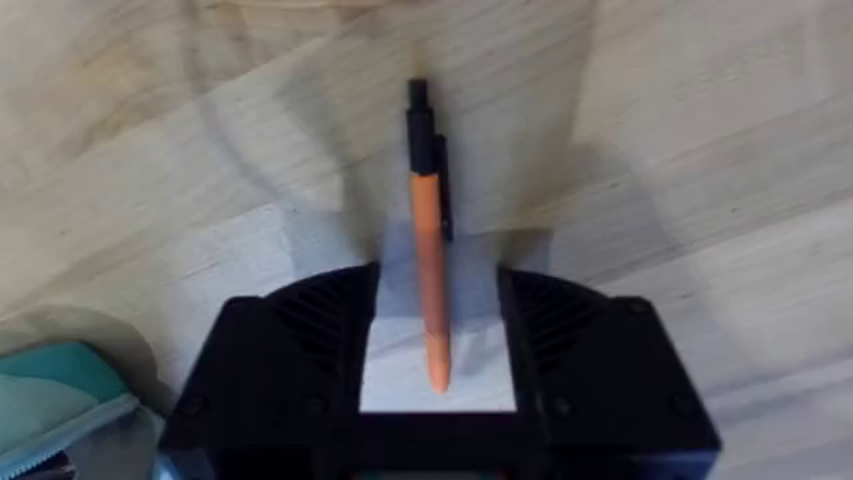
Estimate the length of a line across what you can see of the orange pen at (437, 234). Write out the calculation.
Actual size ≈ 1.5 cm
Opposite edges: (415, 236), (451, 234)
Size in pixels = √((451 - 415)² + (236 - 234)²) = 36 px
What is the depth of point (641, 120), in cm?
17.8
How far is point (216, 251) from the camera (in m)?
0.205
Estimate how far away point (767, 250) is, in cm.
20.3
